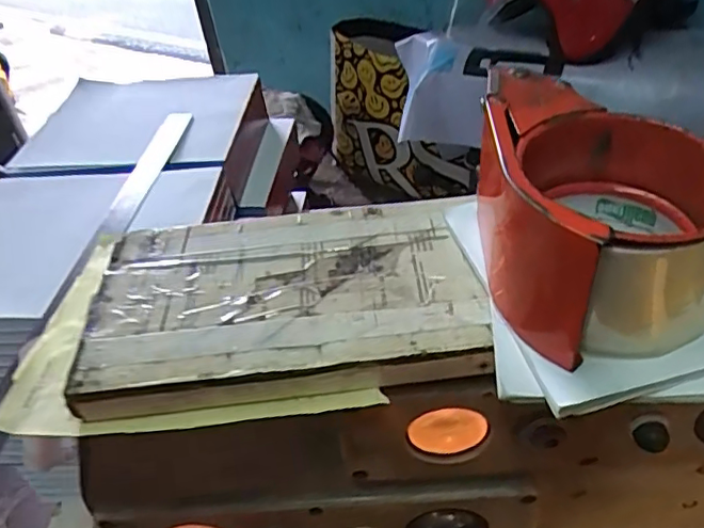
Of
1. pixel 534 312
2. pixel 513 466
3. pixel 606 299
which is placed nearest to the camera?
pixel 606 299

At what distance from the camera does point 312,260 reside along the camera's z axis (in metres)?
0.289

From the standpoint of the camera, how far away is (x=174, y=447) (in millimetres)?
300

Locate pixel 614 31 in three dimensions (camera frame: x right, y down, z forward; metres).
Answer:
(0.331, -0.293, 0.767)

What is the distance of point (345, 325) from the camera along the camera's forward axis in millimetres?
255

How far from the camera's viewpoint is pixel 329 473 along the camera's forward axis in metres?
0.306

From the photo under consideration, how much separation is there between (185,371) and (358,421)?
83 mm

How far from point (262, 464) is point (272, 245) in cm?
10.7

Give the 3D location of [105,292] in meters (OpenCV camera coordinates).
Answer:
(-0.110, 0.013, 0.284)

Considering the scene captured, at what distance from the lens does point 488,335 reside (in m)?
0.243

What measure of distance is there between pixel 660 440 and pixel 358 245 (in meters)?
0.162

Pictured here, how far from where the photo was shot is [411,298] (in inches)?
10.35

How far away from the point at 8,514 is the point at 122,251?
158.3cm

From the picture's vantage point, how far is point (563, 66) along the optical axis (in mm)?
785

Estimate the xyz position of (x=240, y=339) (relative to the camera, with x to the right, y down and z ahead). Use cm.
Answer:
(-4.5, 3.1, 25.5)

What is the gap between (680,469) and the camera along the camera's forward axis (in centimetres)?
31.5

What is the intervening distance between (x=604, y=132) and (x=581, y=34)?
59.3 cm

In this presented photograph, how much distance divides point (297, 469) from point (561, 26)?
2.187ft

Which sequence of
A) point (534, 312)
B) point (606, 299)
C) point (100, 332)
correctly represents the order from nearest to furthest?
point (606, 299) < point (534, 312) < point (100, 332)

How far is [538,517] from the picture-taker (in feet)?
1.114

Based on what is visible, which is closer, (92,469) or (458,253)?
(458,253)

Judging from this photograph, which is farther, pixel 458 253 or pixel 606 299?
pixel 458 253

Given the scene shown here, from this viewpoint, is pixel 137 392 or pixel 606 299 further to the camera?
pixel 137 392
